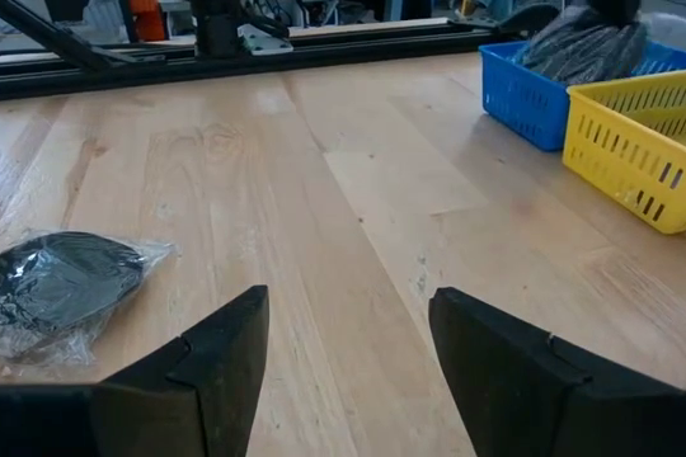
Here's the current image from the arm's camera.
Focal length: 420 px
fingertips to the yellow bin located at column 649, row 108: 13 inches
